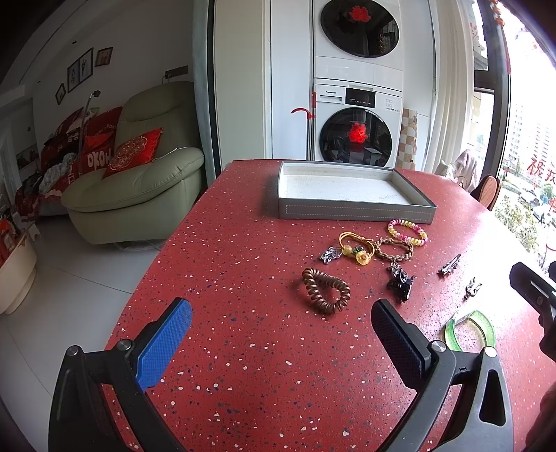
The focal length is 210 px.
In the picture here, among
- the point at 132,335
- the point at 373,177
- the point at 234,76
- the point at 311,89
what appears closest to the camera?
the point at 132,335

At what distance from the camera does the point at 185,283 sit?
23.6 centimetres

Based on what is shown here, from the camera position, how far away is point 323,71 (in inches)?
39.18

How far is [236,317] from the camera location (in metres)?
0.20

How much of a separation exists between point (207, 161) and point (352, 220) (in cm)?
107.5

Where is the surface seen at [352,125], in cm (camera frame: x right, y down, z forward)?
(46.1, -71.7, 118.5)

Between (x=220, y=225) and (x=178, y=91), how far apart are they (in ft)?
4.95

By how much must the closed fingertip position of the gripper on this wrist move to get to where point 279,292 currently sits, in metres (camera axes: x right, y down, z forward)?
(0.000, 0.024, 0.095)

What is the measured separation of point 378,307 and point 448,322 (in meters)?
0.15

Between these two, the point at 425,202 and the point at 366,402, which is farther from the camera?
the point at 425,202

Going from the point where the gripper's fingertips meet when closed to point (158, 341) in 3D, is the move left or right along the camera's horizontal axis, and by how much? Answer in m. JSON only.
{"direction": "left", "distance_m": 0.051}

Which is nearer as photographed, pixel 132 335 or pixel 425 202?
pixel 132 335

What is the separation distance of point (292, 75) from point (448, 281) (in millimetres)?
1370

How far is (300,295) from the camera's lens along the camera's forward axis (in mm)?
221

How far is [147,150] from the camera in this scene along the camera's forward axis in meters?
1.10

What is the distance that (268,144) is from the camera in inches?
46.26

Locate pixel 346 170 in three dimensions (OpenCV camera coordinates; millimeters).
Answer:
(164, -166, 496)

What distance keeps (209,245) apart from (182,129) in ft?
4.33

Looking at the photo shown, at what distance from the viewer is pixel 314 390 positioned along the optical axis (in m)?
0.14

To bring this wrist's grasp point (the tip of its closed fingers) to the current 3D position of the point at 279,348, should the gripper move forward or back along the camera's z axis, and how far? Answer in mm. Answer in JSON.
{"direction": "forward", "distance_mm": 42}

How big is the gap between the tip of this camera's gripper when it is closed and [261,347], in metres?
0.08

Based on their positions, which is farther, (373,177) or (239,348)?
(373,177)

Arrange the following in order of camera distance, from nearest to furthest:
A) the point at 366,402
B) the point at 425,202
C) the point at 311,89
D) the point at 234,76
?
the point at 366,402 < the point at 425,202 < the point at 234,76 < the point at 311,89

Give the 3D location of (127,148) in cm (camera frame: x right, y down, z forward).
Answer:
(-102.6, -59.9, 107.3)

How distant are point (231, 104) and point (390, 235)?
1.03 metres

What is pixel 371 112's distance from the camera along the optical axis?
1110 mm

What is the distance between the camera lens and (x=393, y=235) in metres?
0.30
